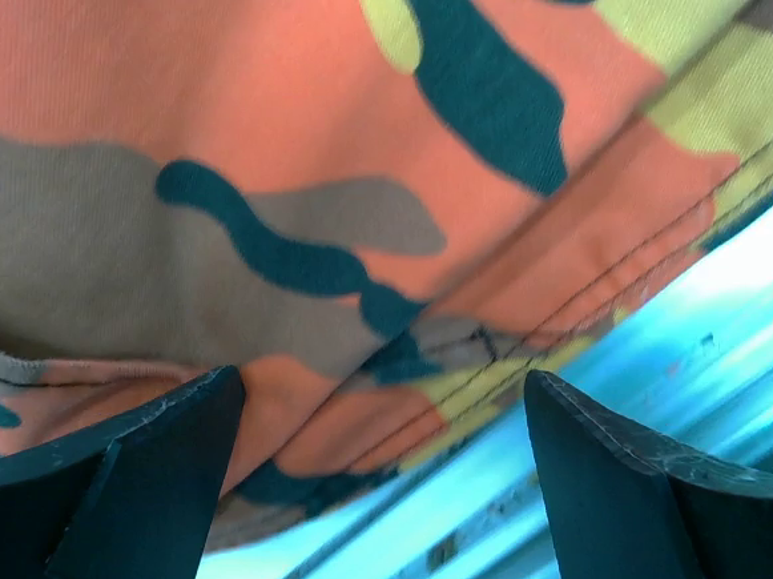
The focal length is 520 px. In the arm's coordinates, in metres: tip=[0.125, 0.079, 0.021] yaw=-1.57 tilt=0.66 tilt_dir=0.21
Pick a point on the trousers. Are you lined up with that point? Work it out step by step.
Trousers: at (383, 200)
Going straight down, the gripper lands at: (381, 383)
Gap right in the picture ~ 0.002 m
Gap up in the picture ~ 0.051 m
Picture right, in the arm's axes = (cos(yaw), sin(yaw)) = (cos(-1.57), sin(-1.57)) = (0.001, -1.000)
Picture up, in the arm's axes = (-sin(yaw), cos(yaw)) = (1.000, 0.001)
Move = gap right * picture right + gap up * picture up = 0.002 * (0.001, -1.000) + 0.051 * (1.000, 0.001) = (0.051, -0.002) m
Goal = tip + move = (0.125, 0.079) + (0.051, -0.002) = (0.176, 0.077) m
Distance to move = sqrt(0.051**2 + (-0.002)**2) = 0.051 m
Lined up (within 0.02 m)? 0.051 >= 0.02, so no
